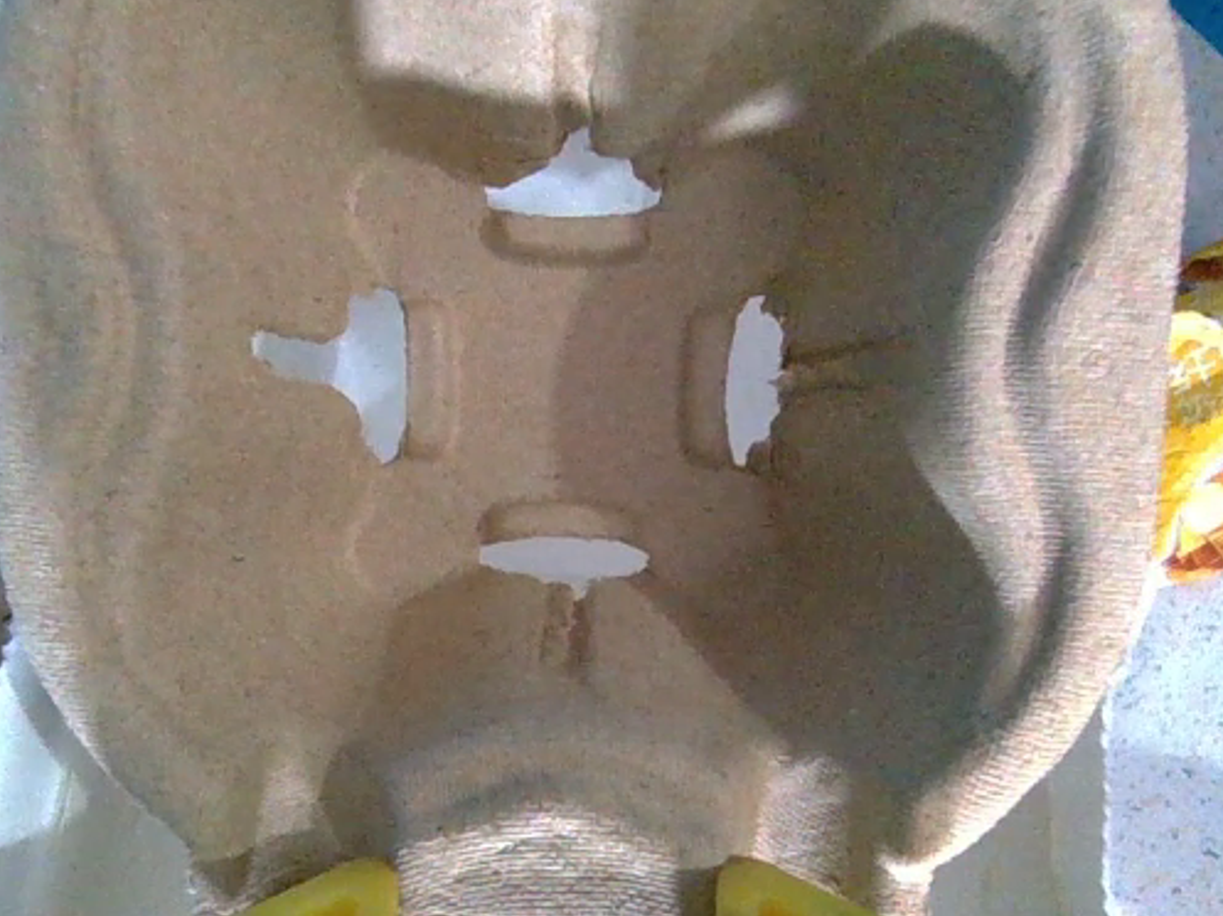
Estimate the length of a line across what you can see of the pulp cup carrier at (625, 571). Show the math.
Real span ≈ 9.8 cm
Edge pixels: (3, 571), (1155, 571)
Apparent span = 1155 - 3 = 1152 px
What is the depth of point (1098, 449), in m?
0.079
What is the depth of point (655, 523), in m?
0.120
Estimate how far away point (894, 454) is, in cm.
9.3
